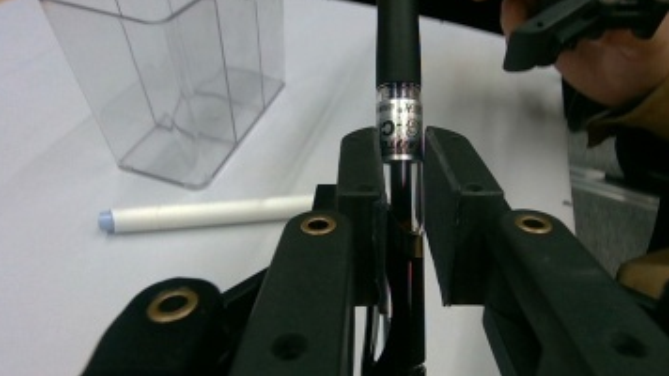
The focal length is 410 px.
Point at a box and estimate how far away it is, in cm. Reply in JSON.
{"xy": [168, 23], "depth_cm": 16.9}
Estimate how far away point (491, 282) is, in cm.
8.0
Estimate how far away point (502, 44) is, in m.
0.40
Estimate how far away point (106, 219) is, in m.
0.21
